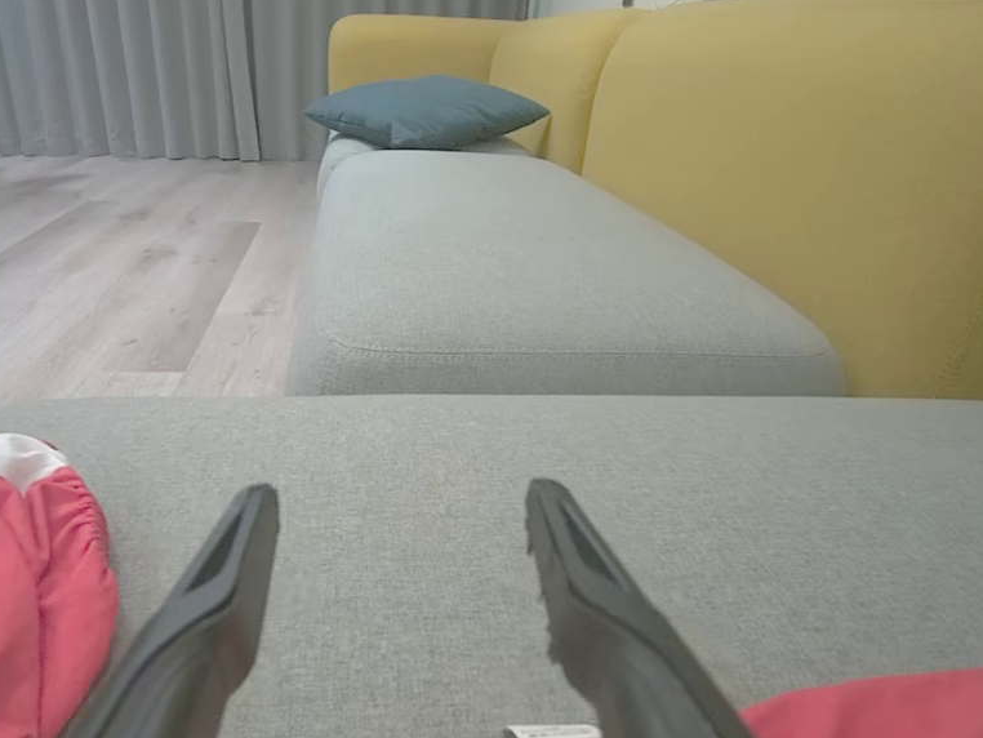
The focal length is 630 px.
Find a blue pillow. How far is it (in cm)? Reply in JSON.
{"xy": [435, 111], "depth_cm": 153.1}
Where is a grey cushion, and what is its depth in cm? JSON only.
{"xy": [498, 285], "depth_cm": 65.1}
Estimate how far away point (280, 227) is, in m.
2.240
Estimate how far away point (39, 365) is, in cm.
125.3
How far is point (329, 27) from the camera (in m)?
3.166
